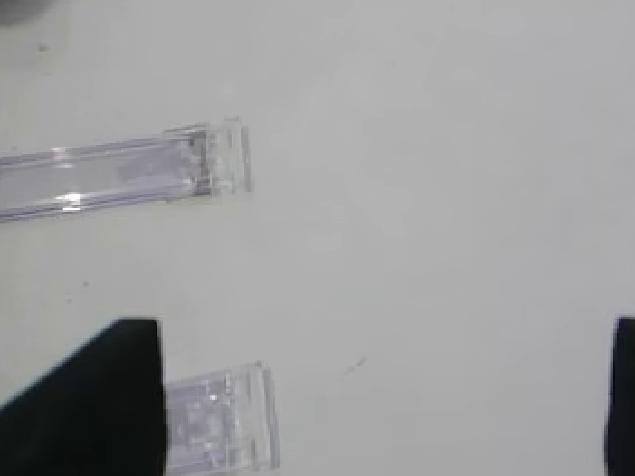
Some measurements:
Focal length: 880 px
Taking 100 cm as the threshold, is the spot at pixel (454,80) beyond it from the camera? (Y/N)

N

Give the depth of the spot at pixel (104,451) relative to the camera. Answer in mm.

Depth: 102 mm.

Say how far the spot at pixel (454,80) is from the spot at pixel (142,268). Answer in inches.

Approximately 6.8 in.

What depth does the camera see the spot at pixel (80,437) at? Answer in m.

About 0.095 m from the camera.

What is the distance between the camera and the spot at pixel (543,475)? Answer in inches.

12.5 in.

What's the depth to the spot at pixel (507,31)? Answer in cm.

It's roughly 44.0 cm from the lens.

